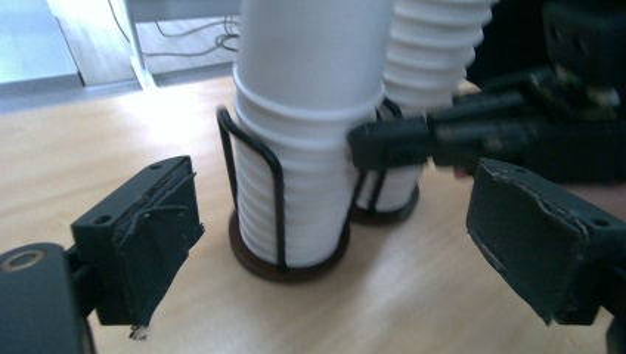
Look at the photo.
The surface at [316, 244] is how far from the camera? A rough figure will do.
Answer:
It's about 24 cm away.
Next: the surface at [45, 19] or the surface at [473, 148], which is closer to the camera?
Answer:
That would be the surface at [473, 148].
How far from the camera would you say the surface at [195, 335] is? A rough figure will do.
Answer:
22 cm or so.
